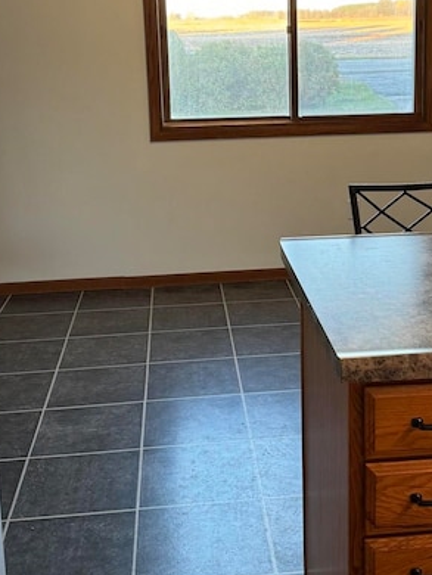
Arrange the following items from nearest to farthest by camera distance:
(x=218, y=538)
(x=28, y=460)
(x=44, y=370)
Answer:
1. (x=218, y=538)
2. (x=28, y=460)
3. (x=44, y=370)

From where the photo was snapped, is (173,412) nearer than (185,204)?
Yes

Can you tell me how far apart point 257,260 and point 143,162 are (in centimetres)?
86

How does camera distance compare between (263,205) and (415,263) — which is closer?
(415,263)

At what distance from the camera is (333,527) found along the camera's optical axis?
5.61 feet

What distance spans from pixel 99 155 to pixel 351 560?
3.33 metres

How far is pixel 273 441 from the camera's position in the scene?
3.00m

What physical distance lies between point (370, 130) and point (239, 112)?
0.76m

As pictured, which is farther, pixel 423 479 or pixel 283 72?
pixel 283 72

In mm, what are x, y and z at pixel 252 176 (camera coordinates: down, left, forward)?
(-632, -210, 4612)

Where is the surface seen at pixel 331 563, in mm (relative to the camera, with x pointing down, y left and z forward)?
(567, -243, 1787)

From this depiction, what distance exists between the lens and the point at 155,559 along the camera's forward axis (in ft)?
7.99

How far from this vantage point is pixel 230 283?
4769 mm

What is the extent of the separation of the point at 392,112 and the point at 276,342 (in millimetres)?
1627

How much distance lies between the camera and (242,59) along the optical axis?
446cm

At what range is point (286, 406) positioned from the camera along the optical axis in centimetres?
325

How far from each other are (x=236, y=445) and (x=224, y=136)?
6.81 feet

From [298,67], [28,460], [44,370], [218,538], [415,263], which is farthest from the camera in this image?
[298,67]

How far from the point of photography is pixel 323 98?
4.55 metres

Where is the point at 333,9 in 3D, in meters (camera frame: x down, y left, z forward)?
(-1.55, -0.66, 4.40)

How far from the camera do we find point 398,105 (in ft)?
15.1

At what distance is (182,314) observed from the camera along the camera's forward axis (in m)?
4.30

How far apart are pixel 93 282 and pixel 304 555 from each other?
2.79 m
